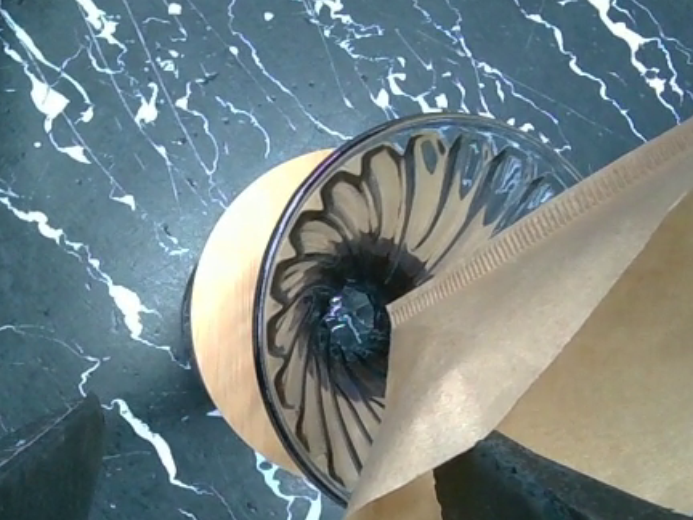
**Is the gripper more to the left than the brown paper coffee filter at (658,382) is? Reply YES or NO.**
YES.

